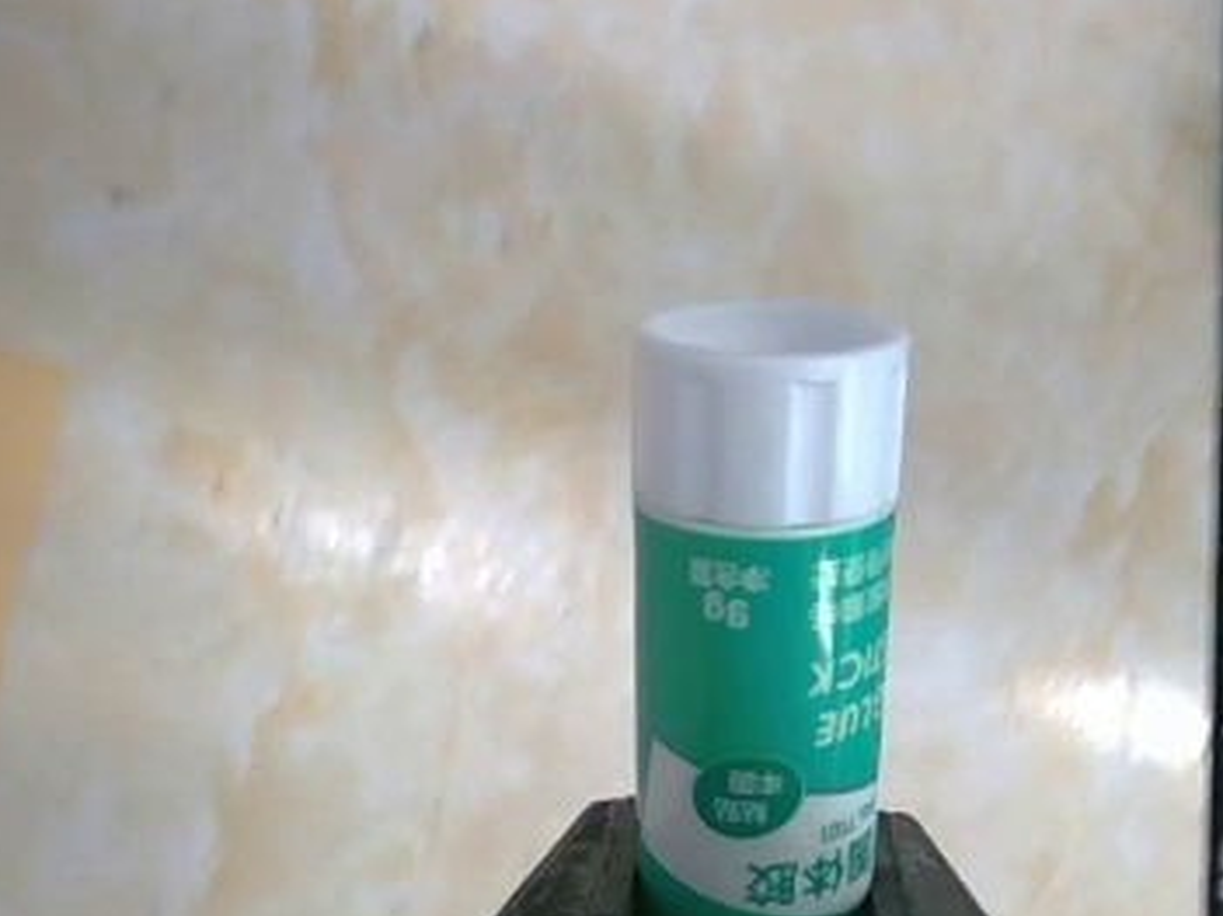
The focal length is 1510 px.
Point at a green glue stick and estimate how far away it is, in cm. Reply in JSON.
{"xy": [771, 381], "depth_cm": 10.0}
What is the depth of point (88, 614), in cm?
29.4
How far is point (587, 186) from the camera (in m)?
0.363
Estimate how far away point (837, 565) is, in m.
0.105
